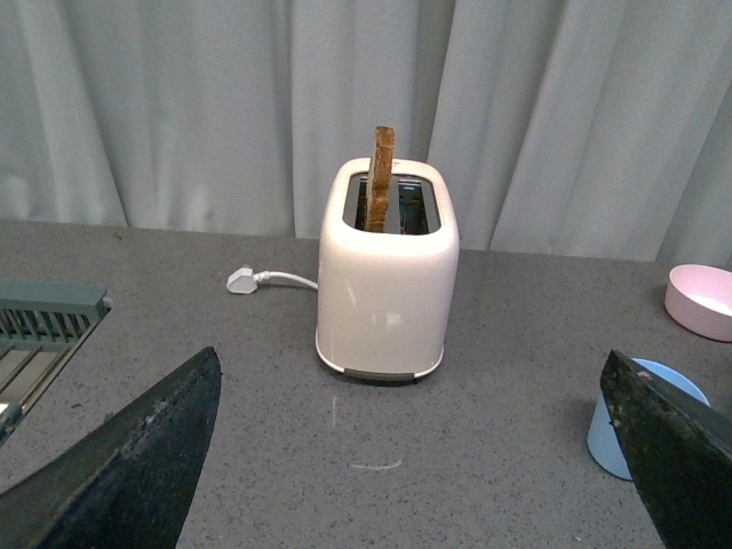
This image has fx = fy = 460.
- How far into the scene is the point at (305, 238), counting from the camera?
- Around 738 millimetres.
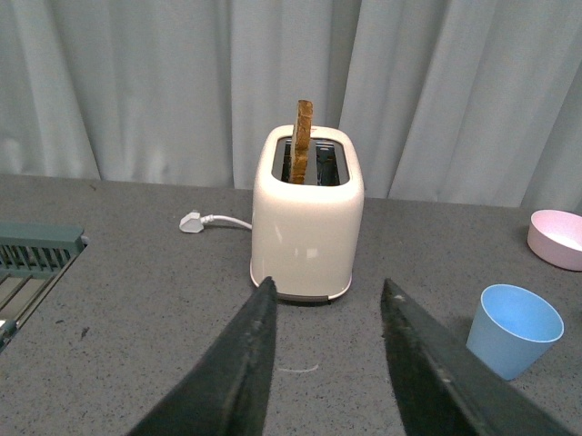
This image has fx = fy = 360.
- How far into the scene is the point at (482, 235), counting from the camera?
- Around 643 millimetres.
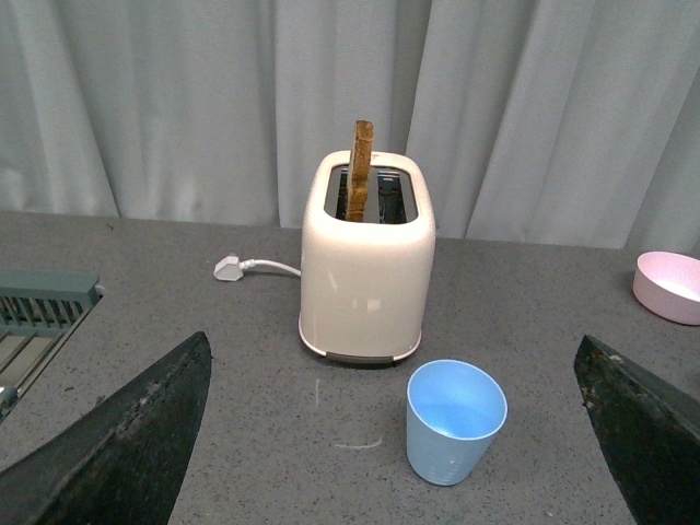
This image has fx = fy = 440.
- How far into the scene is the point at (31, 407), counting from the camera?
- Around 417 millimetres.
